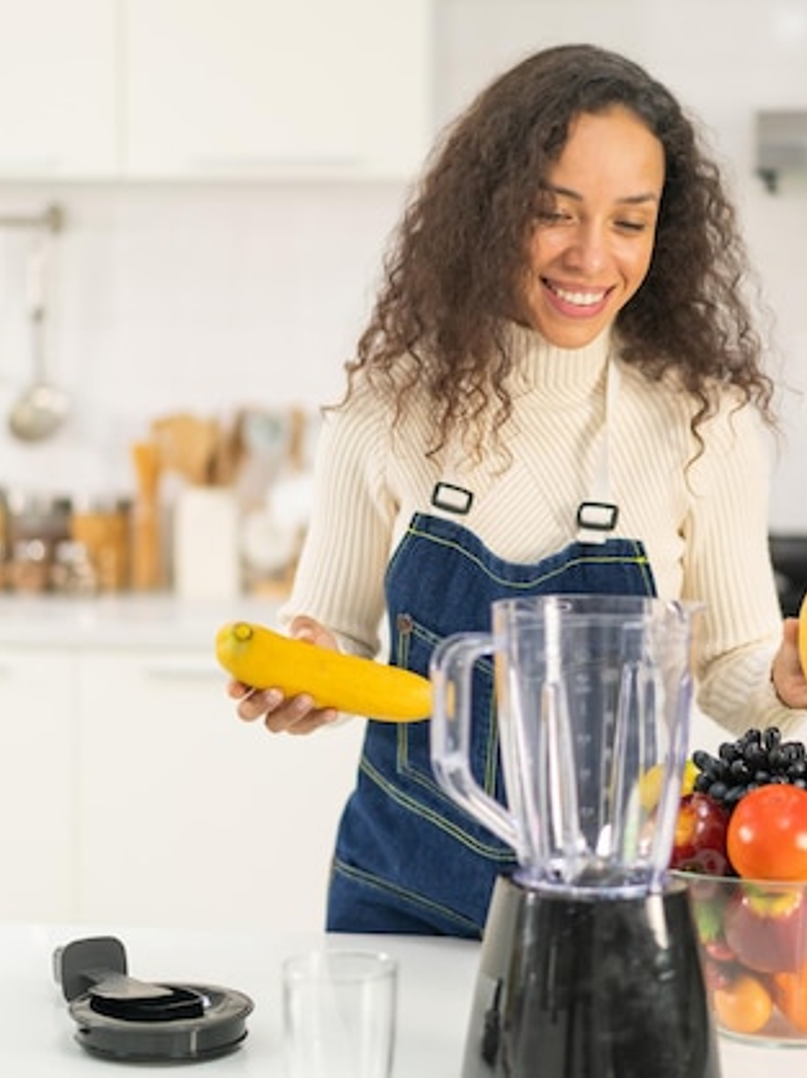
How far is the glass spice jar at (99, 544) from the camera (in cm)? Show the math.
Opposite edges: (100, 500), (101, 592)
Real size ~ 16.5 cm
Size in the image = sqrt((101 - 100)**2 + (592 - 500)**2) = 92 px
Focal length ~ 2170 px
Depth = focal length * real size / size in the image = 2170 * 16.5 / 92 = 389.2 cm
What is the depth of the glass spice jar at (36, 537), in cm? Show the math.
Opposite edges: (41, 493), (35, 594)
Real size ~ 18.2 cm
Size in the image = sqrt((41 - 35)**2 + (594 - 493)**2) = 101 px
Depth = focal length * real size / size in the image = 2170 * 18.2 / 101 = 391.0 cm
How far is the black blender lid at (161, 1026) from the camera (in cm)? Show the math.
Opposite edges: (70, 1016), (248, 1028)
Real size ~ 12.0 cm
Size in the image = sqrt((248 - 70)**2 + (1028 - 1016)**2) = 178 px
Depth = focal length * real size / size in the image = 2170 * 12.0 / 178 = 146.3 cm
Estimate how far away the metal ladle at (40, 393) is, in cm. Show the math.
Opposite edges: (53, 237), (23, 443)
Real size ~ 38.7 cm
Size in the image = sqrt((53 - 23)**2 + (443 - 237)**2) = 208 px
Depth = focal length * real size / size in the image = 2170 * 38.7 / 208 = 403.7 cm
